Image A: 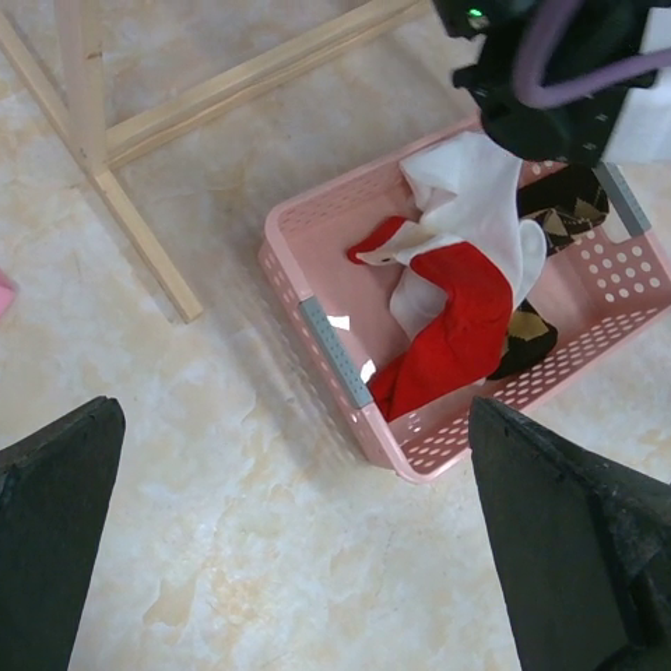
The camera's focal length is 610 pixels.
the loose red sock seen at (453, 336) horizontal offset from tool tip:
Right: 11.7 centimetres
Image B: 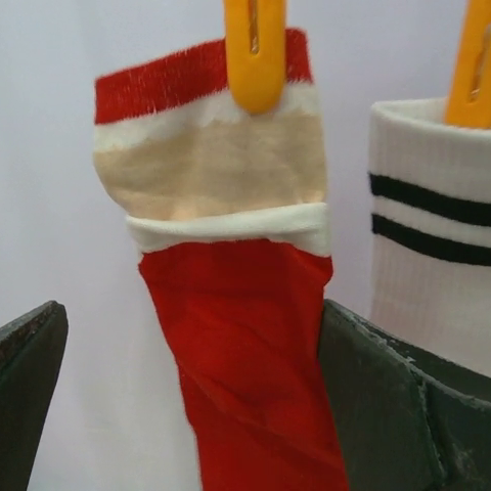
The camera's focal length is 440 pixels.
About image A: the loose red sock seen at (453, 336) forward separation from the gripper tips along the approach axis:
20.5 centimetres
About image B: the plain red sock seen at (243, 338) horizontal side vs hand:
Right
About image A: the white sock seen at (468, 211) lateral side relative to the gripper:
Right
